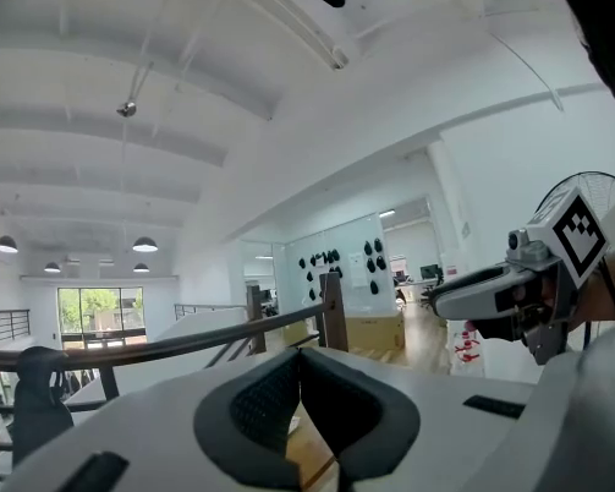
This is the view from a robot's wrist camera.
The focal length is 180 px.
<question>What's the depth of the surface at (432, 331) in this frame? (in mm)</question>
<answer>2926 millimetres</answer>
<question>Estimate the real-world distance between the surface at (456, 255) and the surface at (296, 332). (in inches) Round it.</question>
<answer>130 inches</answer>
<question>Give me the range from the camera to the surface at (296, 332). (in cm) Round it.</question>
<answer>377 centimetres</answer>
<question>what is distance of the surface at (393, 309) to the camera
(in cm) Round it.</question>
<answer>301 centimetres</answer>
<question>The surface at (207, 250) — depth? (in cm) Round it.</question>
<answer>383 centimetres</answer>
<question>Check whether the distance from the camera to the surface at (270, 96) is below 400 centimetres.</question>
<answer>yep</answer>
